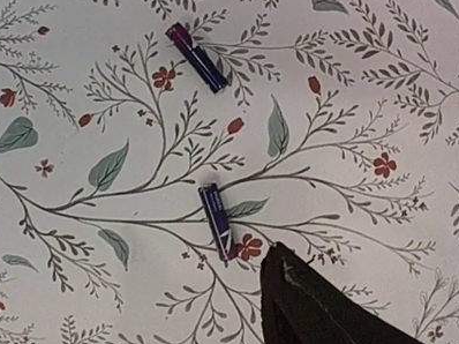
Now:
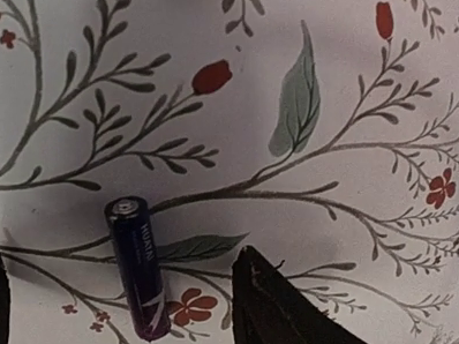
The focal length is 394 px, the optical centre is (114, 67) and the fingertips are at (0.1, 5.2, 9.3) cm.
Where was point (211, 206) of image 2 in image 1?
[247, 185]
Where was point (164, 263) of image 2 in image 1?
[230, 219]
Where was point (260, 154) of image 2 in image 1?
[264, 156]
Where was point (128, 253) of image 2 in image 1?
[210, 204]
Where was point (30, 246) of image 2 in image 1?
[164, 218]
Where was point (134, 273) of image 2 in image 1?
[213, 215]
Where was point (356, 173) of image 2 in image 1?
[319, 161]
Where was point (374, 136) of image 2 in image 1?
[324, 141]
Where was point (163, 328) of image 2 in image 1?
[233, 252]
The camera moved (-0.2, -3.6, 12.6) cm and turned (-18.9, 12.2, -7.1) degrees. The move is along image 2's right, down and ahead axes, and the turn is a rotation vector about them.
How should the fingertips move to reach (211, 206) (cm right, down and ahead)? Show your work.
Same point in image 1: (247, 185)
Lens distortion: large, but it has little effect on this depth
Corrected for the turn = (247, 185) rotated by (18.9, -12.2, 7.1) degrees = (148, 59)
Parallax in y = 59 - 206 = -147 px
Pixels from centre = 59 - 67 = -8 px
Depth = (focal length · move down - pixels from centre · move ahead) / parallax = (394 · (-3.6) - (-8) · 12.6) / (-147) = (-1418.4 - (-100.8)) / (-147) = -1317.6 / (-147) = 9.0 cm
Right of the camera ≈ 2.4 cm
Down from the camera ≈ 3.4 cm
Offset = (right, down, depth) - fingertips = (2.4, 3.4, 9.0) - (0.1, 5.2, 9.3) = (2.3, -1.8, -0.3) cm
Between the fingers? maybe
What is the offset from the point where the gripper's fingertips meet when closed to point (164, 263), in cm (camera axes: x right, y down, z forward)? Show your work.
Same point in image 1: (230, 219)
Lens distortion: large, but it has little effect on this depth
Corrected for the turn = (230, 219) rotated by (18.9, -12.2, 7.1) degrees = (128, 86)
Parallax in y = 86 - 263 = -177 px
Pixels from centre = 86 - 67 = 19 px
Depth = (focal length · move down - pixels from centre · move ahead) / parallax = (394 · (-3.6) - 19 · 12.6) / (-177) = (-1418.4 - 239.4) / (-177) = -1657.8 / (-177) = 9.4 cm
Right of the camera ≈ 1.3 cm
Down from the camera ≈ 5.1 cm
Offset = (right, down, depth) - fingertips = (1.3, 5.1, 9.4) - (0.1, 5.2, 9.3) = (1.2, -0.1, 0.1) cm
Between the fingers? yes
